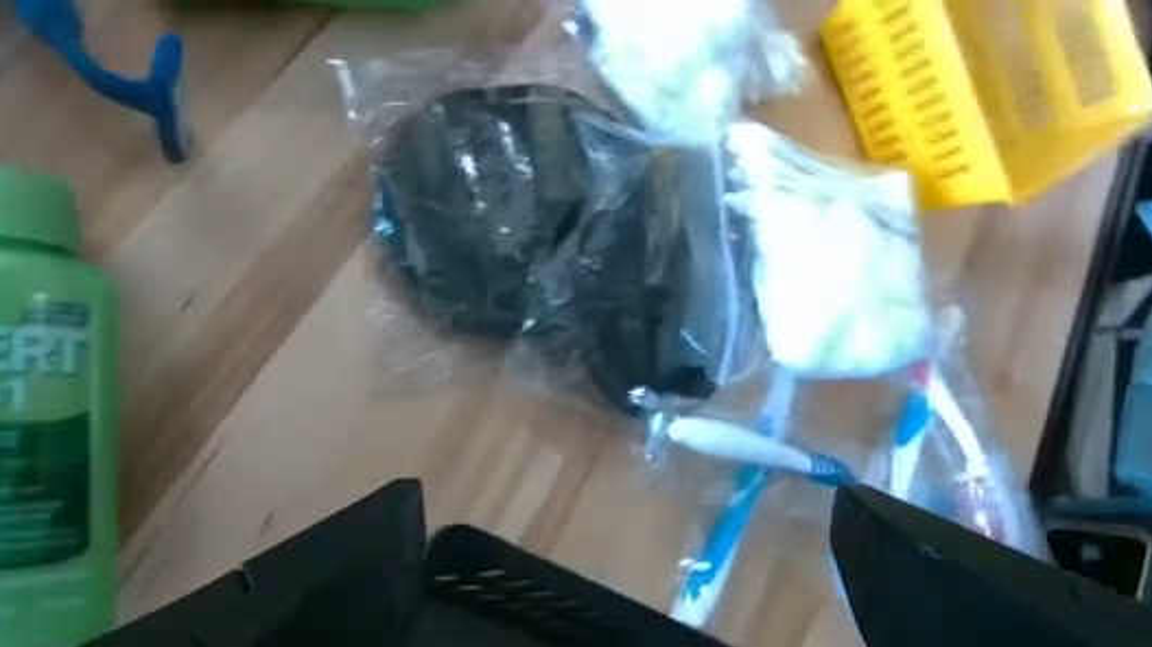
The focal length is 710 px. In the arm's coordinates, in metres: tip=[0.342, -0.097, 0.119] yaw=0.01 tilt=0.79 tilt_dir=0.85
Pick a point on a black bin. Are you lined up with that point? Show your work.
Black bin: at (580, 643)
Going straight down, the gripper lands at: (465, 532)
Offset right in the image ≈ 0.053 m
Offset up in the image ≈ -0.031 m
Image right, in the arm's axes = (cos(yaw), sin(yaw)) = (cos(0.01), sin(0.01)) = (1.000, 0.010)
Image up, in the arm's axes = (-sin(yaw), cos(yaw)) = (-0.010, 1.000)
Move = offset right * image right + offset up * image up = 0.053 * (1.000, 0.010) + (-0.031) * (-0.010, 1.000) = (0.053, -0.030) m
Target = tip + move = (0.342, -0.097) + (0.053, -0.030) = (0.395, -0.127) m
Distance to move = sqrt(0.053^2 + (-0.030)^2) = 0.061 m
Lined up (within 0.02 m)? 0.061 >= 0.02, so no
